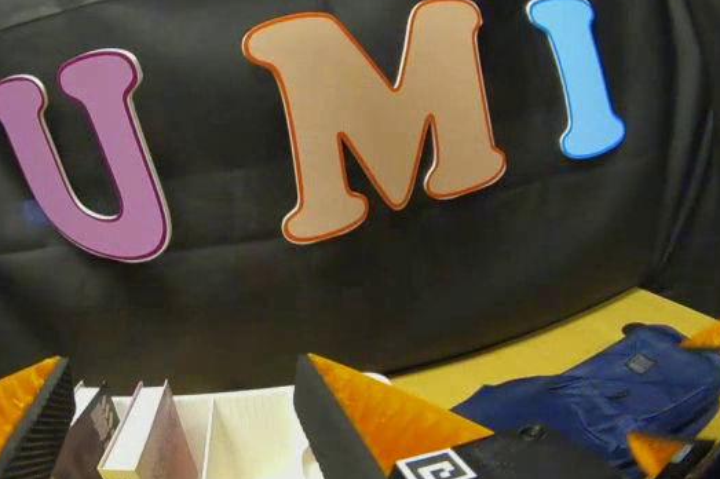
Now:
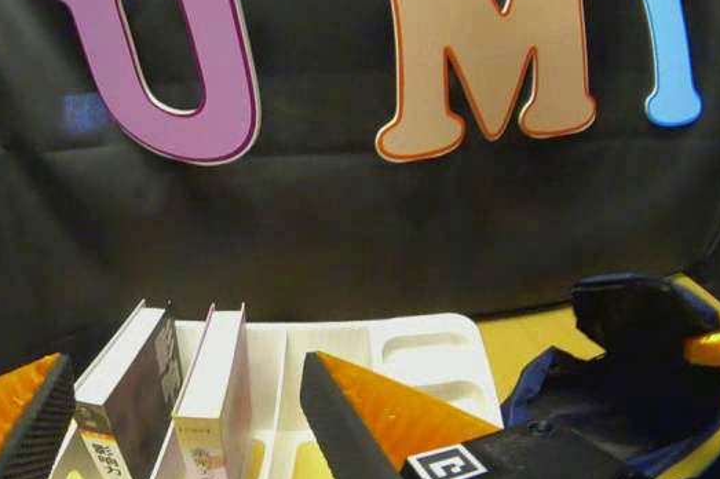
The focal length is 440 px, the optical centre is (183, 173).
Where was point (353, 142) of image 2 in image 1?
[264, 229]
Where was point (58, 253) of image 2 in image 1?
[15, 344]
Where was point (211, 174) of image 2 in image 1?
[140, 267]
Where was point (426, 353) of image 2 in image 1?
hidden
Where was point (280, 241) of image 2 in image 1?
[211, 321]
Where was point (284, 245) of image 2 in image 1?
[215, 325]
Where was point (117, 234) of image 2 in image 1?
[66, 325]
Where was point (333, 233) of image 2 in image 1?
[258, 310]
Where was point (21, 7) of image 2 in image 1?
out of view
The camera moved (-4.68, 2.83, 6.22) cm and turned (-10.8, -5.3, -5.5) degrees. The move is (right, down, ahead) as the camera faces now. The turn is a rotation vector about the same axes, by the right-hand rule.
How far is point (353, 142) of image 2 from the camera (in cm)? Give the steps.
Same point in image 1: (264, 229)
Lens distortion: too large to triangulate
Depth by eye: about 47.2 cm
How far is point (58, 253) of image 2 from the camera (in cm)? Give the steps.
Same point in image 1: (15, 344)
Lens distortion: too large to triangulate
Depth by eye: about 66.1 cm
